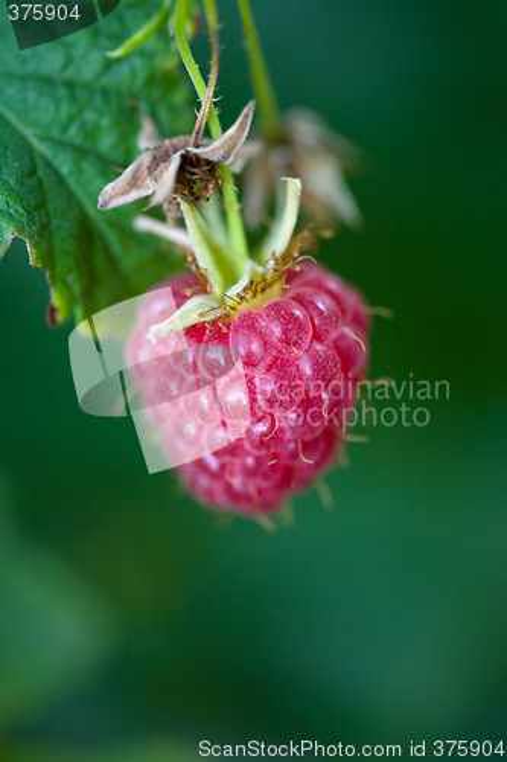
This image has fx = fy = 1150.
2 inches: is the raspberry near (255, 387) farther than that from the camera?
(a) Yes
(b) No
(a)
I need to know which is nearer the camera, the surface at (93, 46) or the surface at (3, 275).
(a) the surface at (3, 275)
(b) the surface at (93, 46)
(b)
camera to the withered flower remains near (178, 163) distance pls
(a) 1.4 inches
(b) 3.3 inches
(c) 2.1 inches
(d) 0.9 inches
(b)
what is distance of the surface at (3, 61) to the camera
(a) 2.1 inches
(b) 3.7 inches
(b)
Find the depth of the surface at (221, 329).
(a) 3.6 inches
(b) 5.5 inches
(a)
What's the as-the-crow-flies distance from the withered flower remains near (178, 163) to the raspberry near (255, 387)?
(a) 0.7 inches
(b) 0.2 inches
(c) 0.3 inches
(a)
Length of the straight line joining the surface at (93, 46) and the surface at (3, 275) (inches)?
1.2 inches.
